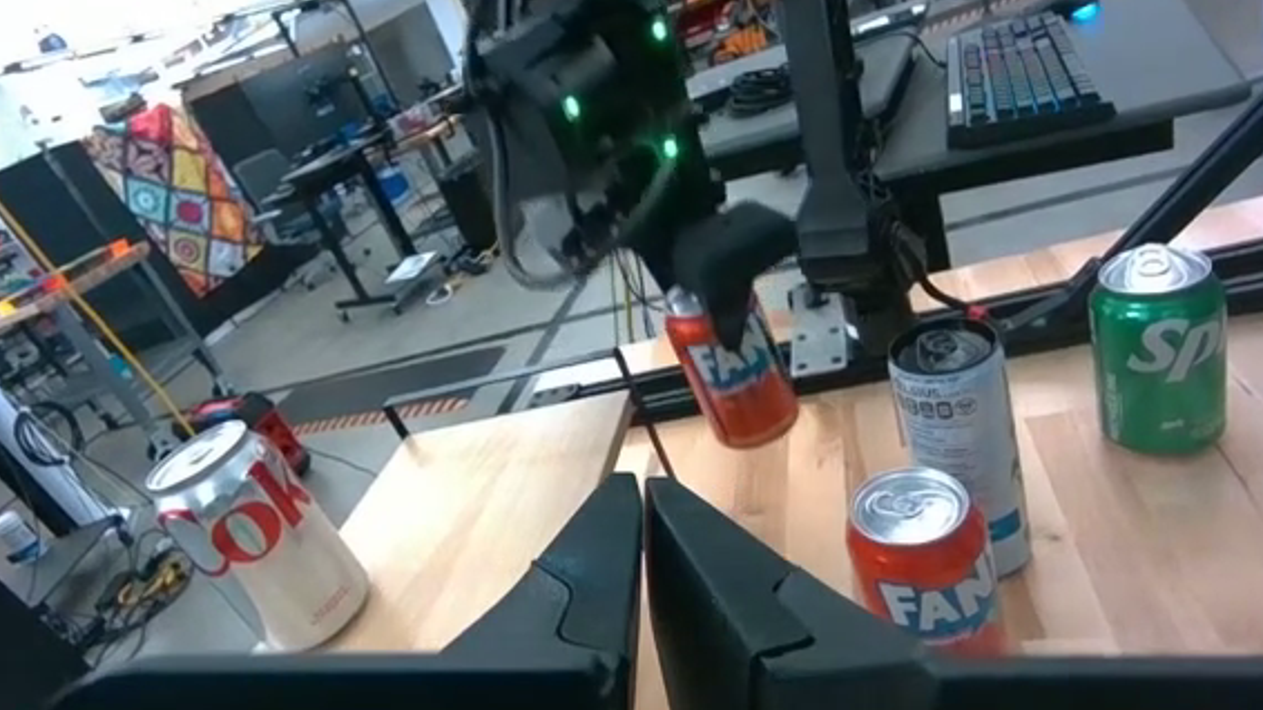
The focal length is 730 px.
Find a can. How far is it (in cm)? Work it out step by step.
Pixel: (730, 373)
Opposite edges: (687, 380), (773, 343)
Apparent span = sqrt((773 - 687)^2 + (380 - 343)^2) = 94 px
Real span: about 6.3 cm
Depth = focal length * real span / apparent span = 730 * 6.3 / 94 = 48.9 cm
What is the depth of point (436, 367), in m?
3.314
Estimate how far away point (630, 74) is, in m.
0.368
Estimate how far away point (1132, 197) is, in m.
2.304
